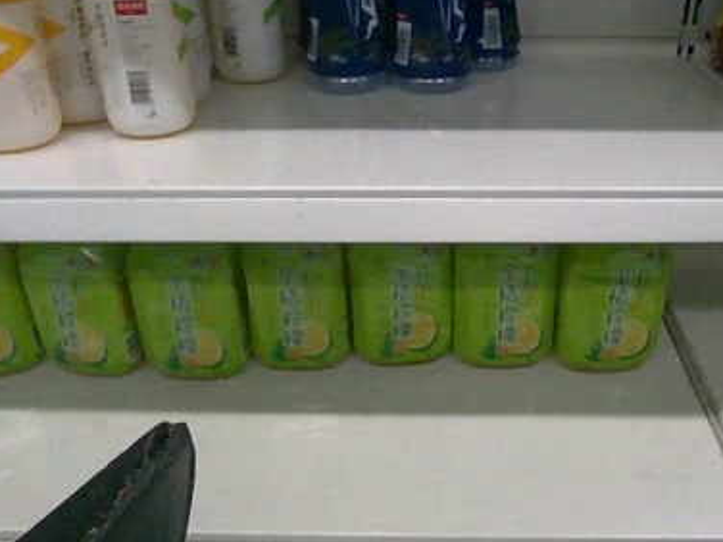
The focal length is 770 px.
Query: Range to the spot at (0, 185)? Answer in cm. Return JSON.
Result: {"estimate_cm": 51.7}
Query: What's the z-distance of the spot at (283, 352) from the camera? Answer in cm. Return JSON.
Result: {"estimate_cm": 73.4}
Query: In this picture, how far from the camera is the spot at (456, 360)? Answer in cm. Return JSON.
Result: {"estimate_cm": 74.5}
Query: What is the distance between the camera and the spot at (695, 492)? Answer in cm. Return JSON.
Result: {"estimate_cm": 59.0}
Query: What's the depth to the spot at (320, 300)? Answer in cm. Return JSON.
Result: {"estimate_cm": 70.7}
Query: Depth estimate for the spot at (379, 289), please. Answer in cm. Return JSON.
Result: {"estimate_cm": 69.6}
